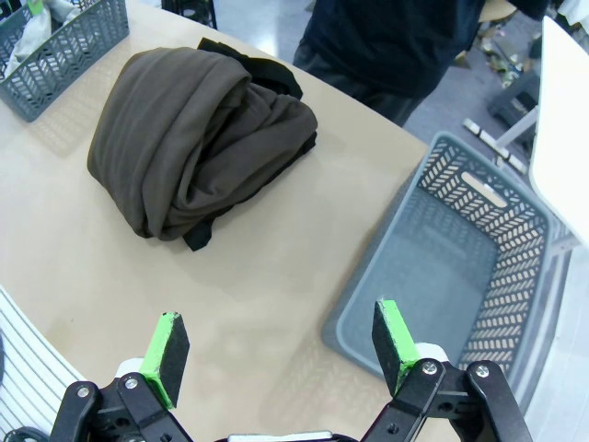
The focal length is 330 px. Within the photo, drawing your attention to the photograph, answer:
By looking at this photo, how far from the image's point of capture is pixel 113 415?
77 mm

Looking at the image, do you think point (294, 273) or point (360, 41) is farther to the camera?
point (360, 41)

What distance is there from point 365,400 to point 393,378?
1.121 ft

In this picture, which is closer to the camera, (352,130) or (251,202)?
(251,202)

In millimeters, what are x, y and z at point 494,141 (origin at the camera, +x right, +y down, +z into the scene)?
(1202, -532, 1723)

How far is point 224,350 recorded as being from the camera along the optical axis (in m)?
0.392

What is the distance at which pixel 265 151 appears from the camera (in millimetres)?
370

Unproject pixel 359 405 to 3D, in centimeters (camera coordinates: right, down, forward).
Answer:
(8.4, 22.8, 39.0)

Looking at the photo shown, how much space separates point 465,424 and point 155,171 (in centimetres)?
33.1

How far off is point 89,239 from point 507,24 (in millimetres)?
3640

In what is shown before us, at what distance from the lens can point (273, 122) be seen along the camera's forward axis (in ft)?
1.254

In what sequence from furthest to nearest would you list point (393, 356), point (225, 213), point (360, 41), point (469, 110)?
point (469, 110), point (360, 41), point (225, 213), point (393, 356)

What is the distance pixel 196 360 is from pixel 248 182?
8.93 inches

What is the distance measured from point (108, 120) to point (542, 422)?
186.2cm

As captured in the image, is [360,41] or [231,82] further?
[360,41]

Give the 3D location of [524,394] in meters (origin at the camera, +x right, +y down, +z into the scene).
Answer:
(1.157, 0.831, 1.260)

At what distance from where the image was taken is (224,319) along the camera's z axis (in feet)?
1.329

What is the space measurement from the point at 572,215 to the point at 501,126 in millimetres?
1581

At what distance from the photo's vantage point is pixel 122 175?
0.337 meters

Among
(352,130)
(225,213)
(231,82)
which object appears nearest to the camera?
(231,82)

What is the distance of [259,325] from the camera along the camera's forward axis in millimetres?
409

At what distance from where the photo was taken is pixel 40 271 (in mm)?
382

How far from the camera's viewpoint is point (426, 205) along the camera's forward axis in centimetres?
49.5
